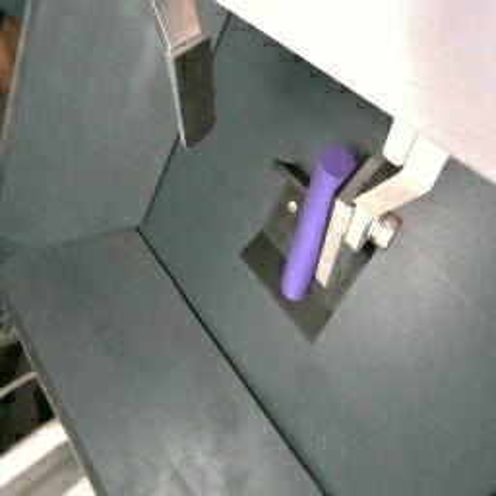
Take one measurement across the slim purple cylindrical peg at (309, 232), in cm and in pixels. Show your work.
Physical size ≈ 15.0 cm
Edges: (285, 296), (341, 148)
Size in the image = √((341 - 285)² + (296 - 148)²) = 158 px
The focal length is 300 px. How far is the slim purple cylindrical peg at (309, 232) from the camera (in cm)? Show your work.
Depth = focal length · physical size / size in the image = 300 · 15.0 / 158 = 28.5 cm
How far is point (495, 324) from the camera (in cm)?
29.4
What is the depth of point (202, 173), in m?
0.44
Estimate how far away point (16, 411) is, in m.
1.86
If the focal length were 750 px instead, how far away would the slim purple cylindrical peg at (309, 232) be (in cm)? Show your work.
Depth = focal length · physical size / size in the image = 750 · 15.0 / 158 = 71.2 cm
